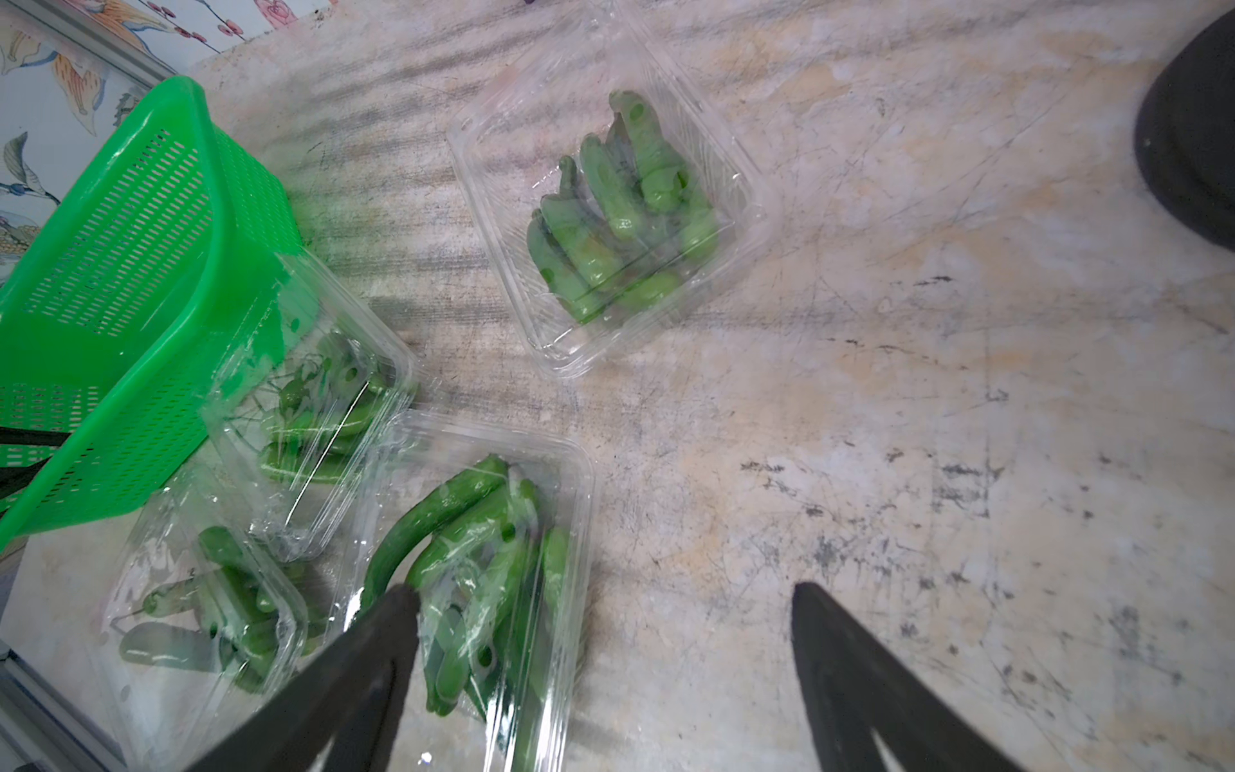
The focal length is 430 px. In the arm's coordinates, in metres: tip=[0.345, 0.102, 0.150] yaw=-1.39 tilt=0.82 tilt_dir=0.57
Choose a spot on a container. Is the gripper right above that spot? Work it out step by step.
Container: pixel (679, 215)
Where the gripper would land: (709, 552)
Error right in the image ≈ 0.001 m
Error up in the image ≈ 0.158 m
Image right, in the arm's axes = (cos(yaw), sin(yaw)) = (cos(-1.39), sin(-1.39)) = (0.180, -0.984)
Image up, in the arm's axes = (-sin(yaw), cos(yaw)) = (0.984, 0.180)
Move = error right × image right + error up × image up = 0.001 × (0.180, -0.984) + 0.158 × (0.984, 0.180) = (0.156, 0.027) m
Goal = tip + move = (0.345, 0.102) + (0.156, 0.027) = (0.501, 0.129) m
Length of the move = √(0.156² + 0.027²) = 0.158 m
Lined up (within 0.02 m)? 0.158 ≥ 0.02, so no
